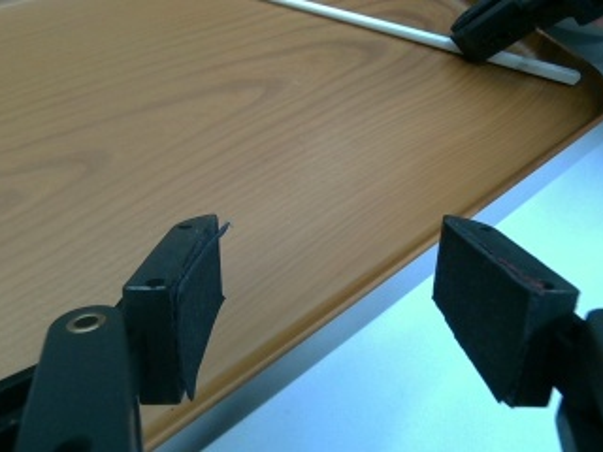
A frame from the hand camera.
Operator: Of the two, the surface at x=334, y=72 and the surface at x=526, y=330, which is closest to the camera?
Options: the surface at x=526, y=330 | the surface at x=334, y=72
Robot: the surface at x=526, y=330
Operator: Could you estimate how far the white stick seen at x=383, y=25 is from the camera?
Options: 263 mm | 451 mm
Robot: 263 mm
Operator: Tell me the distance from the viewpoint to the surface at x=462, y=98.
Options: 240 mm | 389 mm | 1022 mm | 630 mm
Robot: 240 mm
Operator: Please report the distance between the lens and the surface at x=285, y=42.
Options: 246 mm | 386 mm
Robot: 246 mm
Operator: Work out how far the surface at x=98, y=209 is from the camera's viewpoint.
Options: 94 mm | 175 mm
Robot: 175 mm
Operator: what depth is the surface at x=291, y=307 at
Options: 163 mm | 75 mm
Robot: 163 mm
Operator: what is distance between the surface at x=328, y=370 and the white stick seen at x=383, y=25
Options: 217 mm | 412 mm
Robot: 217 mm
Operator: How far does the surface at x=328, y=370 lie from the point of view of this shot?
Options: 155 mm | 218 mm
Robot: 155 mm
